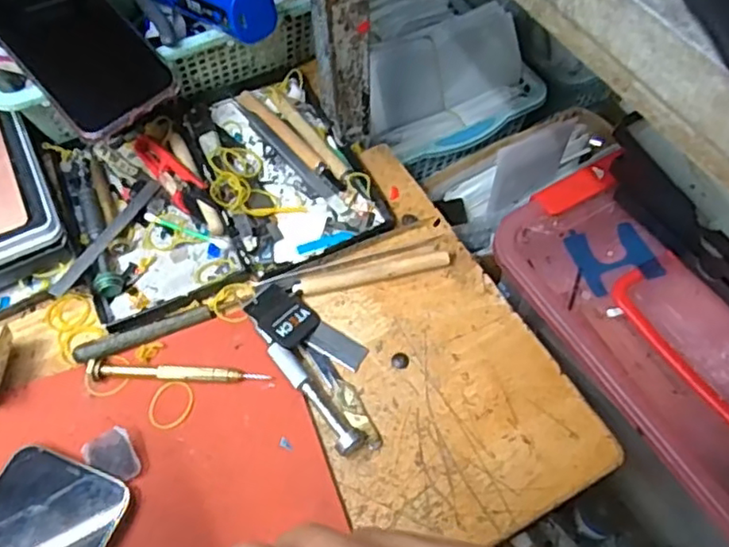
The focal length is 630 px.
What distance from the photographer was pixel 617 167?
460 millimetres

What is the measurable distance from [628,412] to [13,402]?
0.387 m

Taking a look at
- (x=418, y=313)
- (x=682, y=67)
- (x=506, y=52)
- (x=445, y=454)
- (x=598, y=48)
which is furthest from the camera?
(x=506, y=52)

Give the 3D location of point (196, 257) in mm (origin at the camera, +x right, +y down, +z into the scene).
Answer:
(-116, -11, 438)

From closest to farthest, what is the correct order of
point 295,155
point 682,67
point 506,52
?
point 682,67, point 295,155, point 506,52

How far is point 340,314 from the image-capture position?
16.37 inches

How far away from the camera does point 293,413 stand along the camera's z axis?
0.377 metres

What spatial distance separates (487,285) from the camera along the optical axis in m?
0.422

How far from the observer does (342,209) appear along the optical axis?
17.81 inches

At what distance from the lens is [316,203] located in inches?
18.04

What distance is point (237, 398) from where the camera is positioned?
0.382m

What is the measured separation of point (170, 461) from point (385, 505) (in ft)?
0.412

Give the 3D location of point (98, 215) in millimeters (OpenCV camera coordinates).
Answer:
(-187, -41, 448)

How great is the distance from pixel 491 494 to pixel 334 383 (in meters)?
0.111

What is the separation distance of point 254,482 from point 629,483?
0.993 feet

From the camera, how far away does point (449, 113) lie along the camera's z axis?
641 mm

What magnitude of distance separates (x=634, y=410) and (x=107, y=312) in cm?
34.9

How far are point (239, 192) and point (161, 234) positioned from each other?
62 mm

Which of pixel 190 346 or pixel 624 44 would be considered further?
pixel 190 346

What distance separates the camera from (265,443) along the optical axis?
1.212 feet

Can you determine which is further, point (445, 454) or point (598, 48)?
point (445, 454)

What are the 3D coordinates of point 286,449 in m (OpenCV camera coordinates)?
(-0.045, 0.102, 0.368)
